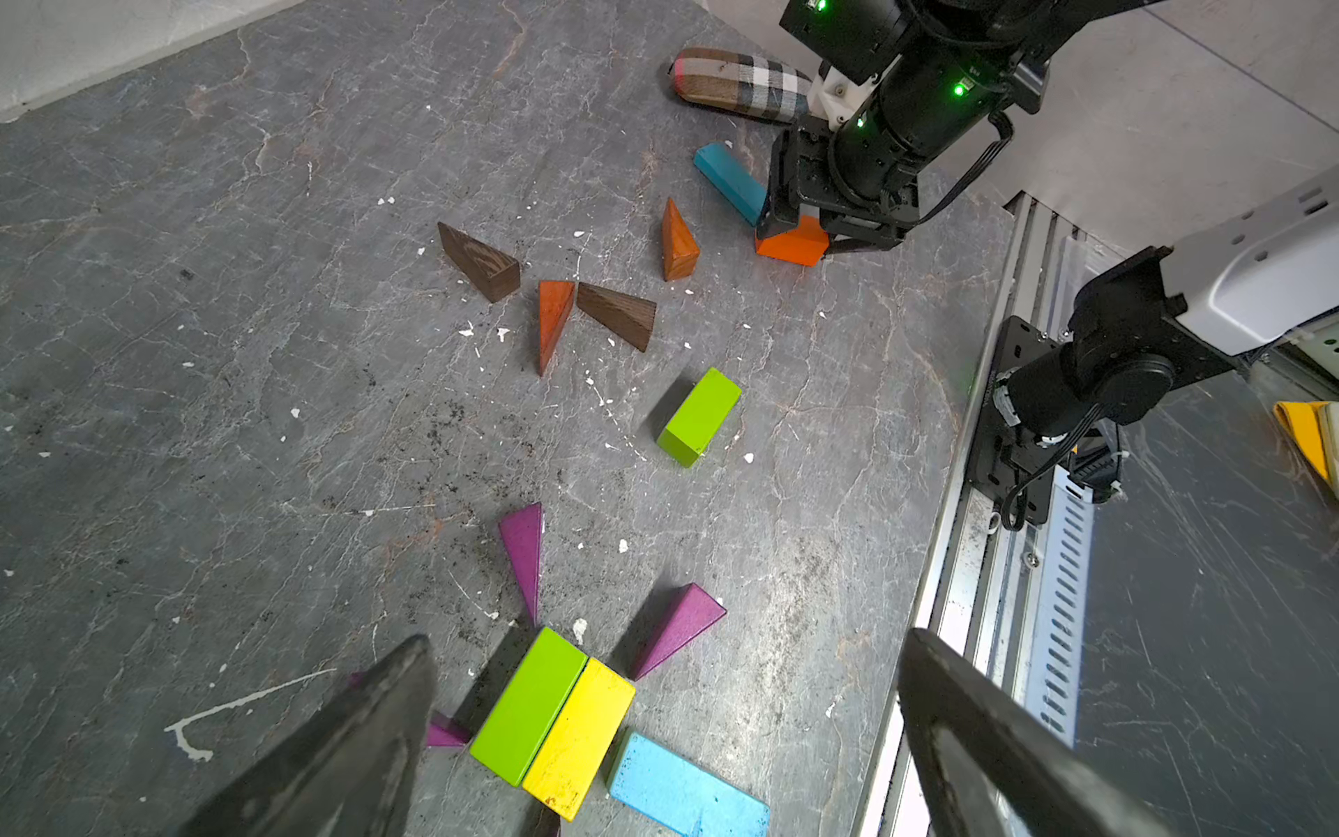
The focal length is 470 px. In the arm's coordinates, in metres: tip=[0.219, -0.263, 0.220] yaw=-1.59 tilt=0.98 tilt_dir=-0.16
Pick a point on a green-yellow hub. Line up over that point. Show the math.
Green-yellow hub: at (559, 723)
Going straight down, the gripper lands at: (598, 666)
Offset right in the picture ≈ -0.018 m
Offset up in the picture ≈ -0.023 m
Picture right, in the arm's axes = (cos(yaw), sin(yaw)) = (cos(-1.59), sin(-1.59)) = (-0.019, -1.000)
Picture up, in the arm's axes = (-sin(yaw), cos(yaw)) = (1.000, -0.019)
Move = offset right * picture right + offset up * picture up = -0.018 * (-0.019, -1.000) + (-0.023) * (1.000, -0.019) = (-0.023, 0.018) m
New position = tip + move = (0.219, -0.263) + (-0.023, 0.018) = (0.196, -0.245) m
Length of the move = sqrt((-0.023)^2 + 0.018^2) = 0.029 m
Lined up before moving (within 0.02 m)? 0.029 >= 0.02, so no
